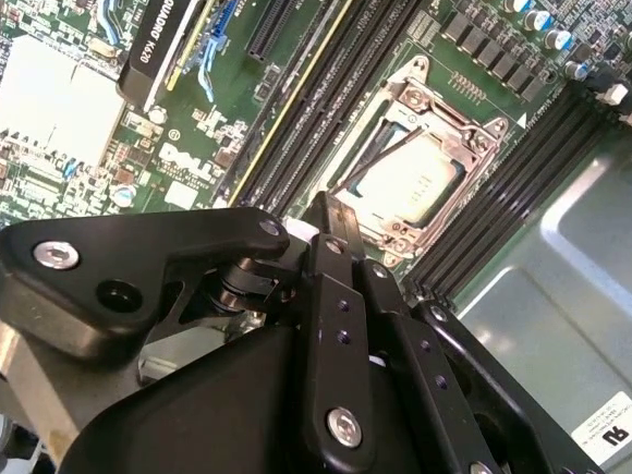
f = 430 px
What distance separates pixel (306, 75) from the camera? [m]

Maybe 0.195m.

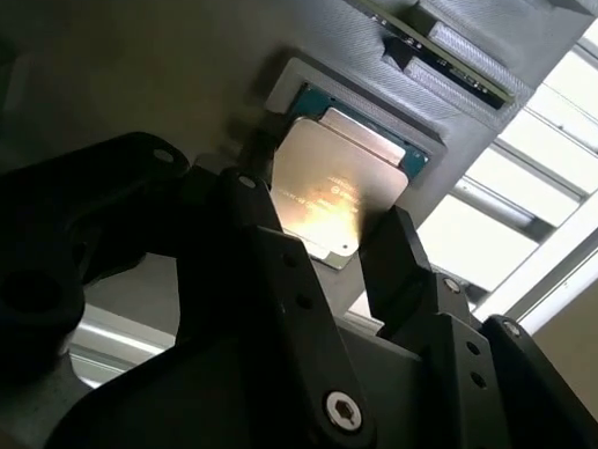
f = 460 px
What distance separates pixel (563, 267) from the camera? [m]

Maybe 0.196m.

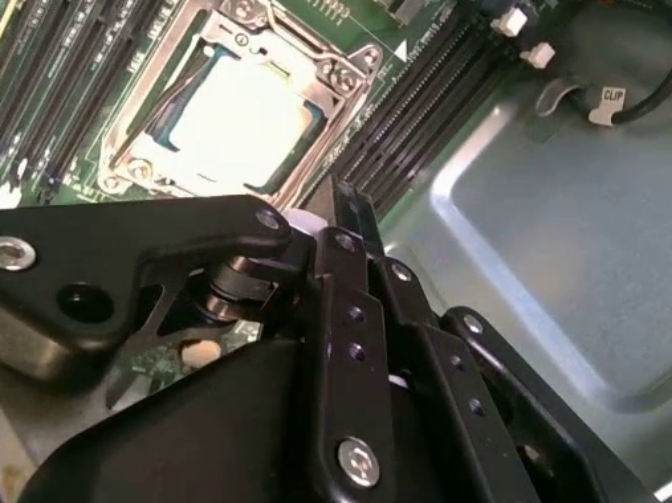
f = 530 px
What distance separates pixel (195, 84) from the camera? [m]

Maybe 0.176m.

